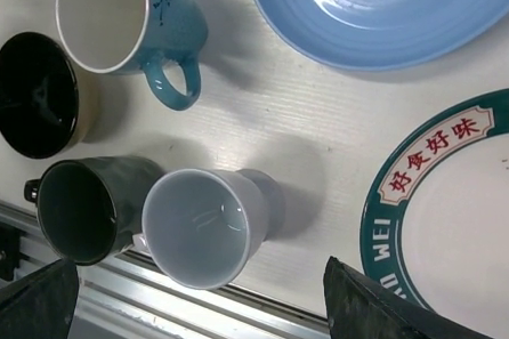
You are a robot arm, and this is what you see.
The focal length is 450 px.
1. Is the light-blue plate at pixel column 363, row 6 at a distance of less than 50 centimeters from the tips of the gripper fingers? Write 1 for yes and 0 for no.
1
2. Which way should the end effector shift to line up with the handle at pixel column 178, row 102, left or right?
left
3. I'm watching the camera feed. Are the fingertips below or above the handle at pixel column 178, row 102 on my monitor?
below
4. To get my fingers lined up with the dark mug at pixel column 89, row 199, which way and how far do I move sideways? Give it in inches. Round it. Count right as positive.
-5
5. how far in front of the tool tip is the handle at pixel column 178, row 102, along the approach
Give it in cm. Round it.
18
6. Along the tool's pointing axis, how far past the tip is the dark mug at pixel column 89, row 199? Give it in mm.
201
